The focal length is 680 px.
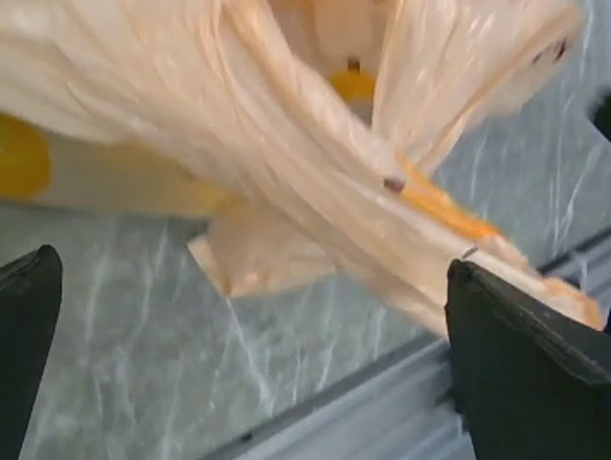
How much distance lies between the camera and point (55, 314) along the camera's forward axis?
0.149 m

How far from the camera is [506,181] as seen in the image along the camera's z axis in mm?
561

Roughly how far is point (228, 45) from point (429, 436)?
40.3cm

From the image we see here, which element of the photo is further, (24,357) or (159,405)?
(159,405)

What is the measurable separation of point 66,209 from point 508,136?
38.5cm

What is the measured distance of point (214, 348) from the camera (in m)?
0.362

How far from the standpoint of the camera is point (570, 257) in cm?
65.1

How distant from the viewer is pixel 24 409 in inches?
5.19

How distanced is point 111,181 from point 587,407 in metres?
0.246

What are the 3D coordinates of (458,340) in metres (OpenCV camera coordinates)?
(0.032, 0.023, 0.143)

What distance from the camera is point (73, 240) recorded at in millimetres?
302

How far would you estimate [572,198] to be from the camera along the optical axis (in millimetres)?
646

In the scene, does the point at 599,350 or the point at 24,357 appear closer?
the point at 599,350

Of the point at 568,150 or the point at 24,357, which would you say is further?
the point at 568,150

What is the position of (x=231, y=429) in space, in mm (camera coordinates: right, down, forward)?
(-41, 109, 374)

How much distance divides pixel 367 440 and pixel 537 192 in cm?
27.8

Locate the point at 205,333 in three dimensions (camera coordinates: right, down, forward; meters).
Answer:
(-0.053, 0.054, 0.357)

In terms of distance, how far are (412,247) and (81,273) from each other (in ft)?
0.608

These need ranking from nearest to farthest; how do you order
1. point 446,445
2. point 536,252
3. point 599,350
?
point 599,350 < point 446,445 < point 536,252

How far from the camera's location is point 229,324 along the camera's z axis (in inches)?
14.49

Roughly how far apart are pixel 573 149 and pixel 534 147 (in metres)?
0.077

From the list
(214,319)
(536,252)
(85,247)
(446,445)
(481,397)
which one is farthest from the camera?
(536,252)

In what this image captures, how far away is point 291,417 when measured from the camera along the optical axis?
404 millimetres
